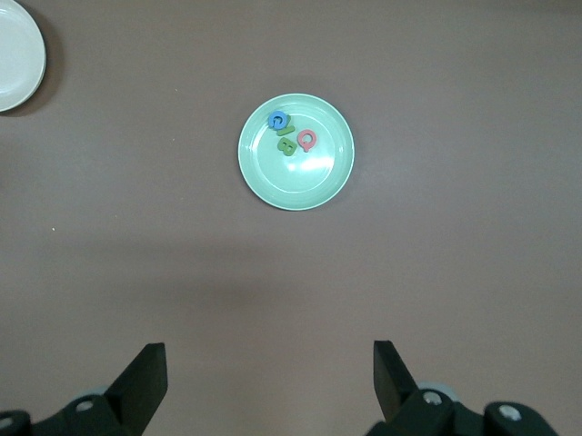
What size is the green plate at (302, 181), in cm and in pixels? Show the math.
Physical span ≈ 19.9 cm
Opposite edges: (296, 94), (296, 210)
Span in pixels = 210 − 94 = 116 px
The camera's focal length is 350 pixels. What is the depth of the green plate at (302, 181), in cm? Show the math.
Distance from the camera = focal length × physical span / span in pixels = 350 × 19.9 / 116 = 60.0 cm
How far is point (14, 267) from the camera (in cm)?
63.7
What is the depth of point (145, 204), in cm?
62.9
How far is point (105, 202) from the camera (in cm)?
62.9
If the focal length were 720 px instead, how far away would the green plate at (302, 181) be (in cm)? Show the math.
Distance from the camera = focal length × physical span / span in pixels = 720 × 19.9 / 116 = 123.5 cm
